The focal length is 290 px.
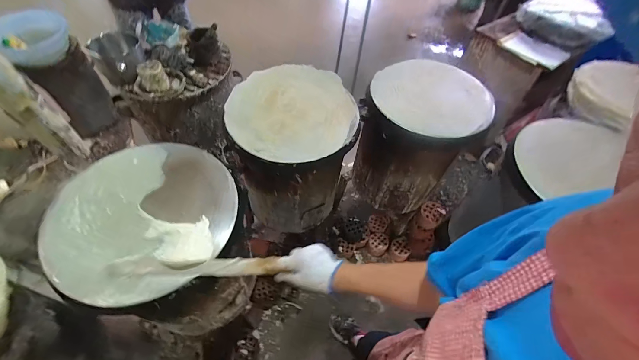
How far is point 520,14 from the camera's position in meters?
1.494

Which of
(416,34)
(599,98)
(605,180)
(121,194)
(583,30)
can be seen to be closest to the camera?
(121,194)

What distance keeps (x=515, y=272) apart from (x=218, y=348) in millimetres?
1132

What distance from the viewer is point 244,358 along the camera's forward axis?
111.2cm

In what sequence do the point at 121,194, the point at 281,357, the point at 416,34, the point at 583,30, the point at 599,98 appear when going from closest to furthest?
the point at 121,194
the point at 599,98
the point at 281,357
the point at 583,30
the point at 416,34

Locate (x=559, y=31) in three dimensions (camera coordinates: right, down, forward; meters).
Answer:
(1.183, -0.731, 1.430)

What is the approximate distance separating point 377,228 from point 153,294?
110.2cm

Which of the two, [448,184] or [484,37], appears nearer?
[484,37]

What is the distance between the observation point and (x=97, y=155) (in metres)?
1.804

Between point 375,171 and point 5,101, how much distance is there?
1.730 metres

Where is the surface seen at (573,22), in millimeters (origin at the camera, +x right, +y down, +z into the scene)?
(1251, -775, 1424)

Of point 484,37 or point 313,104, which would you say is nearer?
point 313,104

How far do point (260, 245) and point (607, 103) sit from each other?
138.6 cm

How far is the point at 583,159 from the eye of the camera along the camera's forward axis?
86.0 cm

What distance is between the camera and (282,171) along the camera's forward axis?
0.789 metres

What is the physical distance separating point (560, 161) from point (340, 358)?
1.059 meters

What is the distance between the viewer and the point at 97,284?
0.555 m

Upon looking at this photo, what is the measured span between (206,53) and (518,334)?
104.6cm

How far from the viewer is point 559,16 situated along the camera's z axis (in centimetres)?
143.7

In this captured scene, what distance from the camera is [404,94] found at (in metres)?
1.032

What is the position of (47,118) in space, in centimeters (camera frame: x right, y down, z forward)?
(-138.5, -31.1, 147.5)

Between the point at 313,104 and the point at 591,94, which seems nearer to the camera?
the point at 313,104

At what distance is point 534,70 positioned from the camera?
1.429 meters
